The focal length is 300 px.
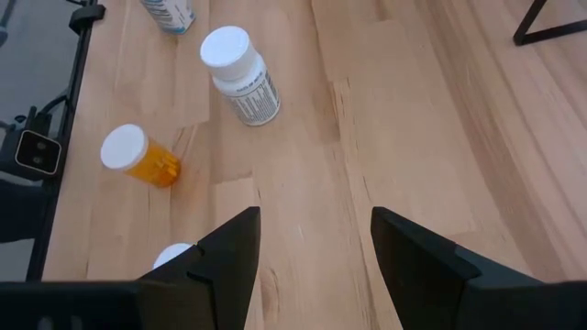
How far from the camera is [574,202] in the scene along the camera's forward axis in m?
0.23

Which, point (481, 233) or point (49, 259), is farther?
point (49, 259)

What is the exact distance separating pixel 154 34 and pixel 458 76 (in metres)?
0.39

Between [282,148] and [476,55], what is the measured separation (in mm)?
215

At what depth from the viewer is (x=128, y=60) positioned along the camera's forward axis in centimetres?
41.0

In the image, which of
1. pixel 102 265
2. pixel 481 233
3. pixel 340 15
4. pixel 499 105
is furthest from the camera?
pixel 340 15

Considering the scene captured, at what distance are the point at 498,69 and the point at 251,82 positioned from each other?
23.6 cm

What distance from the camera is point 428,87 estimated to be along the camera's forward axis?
11.64 inches

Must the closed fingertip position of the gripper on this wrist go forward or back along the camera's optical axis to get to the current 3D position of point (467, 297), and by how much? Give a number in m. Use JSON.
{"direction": "back", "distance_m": 0.051}

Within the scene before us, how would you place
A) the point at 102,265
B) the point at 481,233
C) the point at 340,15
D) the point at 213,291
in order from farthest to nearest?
the point at 340,15
the point at 102,265
the point at 481,233
the point at 213,291

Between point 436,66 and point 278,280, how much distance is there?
10.22 inches

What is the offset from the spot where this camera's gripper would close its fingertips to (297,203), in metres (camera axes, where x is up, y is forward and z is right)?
(-0.016, 0.173, -0.004)

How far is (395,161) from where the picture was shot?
0.905 feet

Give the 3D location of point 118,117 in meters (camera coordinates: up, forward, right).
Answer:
(0.061, 0.374, -0.217)

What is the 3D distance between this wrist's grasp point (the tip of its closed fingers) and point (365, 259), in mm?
163

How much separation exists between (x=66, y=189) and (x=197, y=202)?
177mm

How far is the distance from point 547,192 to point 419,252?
0.789 feet

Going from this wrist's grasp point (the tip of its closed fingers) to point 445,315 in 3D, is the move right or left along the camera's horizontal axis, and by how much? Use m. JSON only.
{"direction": "right", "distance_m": 0.023}

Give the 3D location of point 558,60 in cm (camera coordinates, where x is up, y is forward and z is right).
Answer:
(9.8, 27.6, 24.8)

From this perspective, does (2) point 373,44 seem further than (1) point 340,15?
No

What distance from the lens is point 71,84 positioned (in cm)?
41.9

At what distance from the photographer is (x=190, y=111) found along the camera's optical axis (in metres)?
0.35

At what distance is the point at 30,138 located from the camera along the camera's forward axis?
1.089ft

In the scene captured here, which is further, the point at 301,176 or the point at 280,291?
the point at 301,176

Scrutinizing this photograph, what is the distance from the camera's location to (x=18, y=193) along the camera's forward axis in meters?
0.36

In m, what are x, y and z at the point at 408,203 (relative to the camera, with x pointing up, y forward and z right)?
(-0.032, 0.260, 0.102)

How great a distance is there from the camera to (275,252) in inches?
10.61
